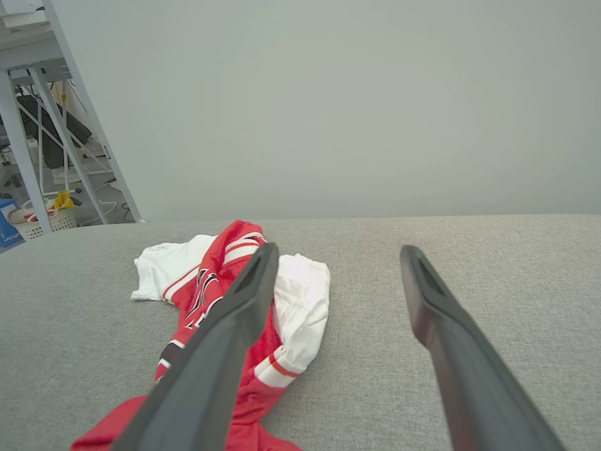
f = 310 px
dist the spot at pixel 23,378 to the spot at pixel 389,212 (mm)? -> around 612 millimeters
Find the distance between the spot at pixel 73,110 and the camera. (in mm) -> around 2367 millimeters
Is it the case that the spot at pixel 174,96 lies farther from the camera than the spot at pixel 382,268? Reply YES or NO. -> YES
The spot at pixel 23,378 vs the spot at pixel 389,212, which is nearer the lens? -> the spot at pixel 23,378
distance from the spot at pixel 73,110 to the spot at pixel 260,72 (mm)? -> around 2436 millimeters
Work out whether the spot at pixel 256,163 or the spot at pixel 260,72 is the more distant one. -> the spot at pixel 256,163
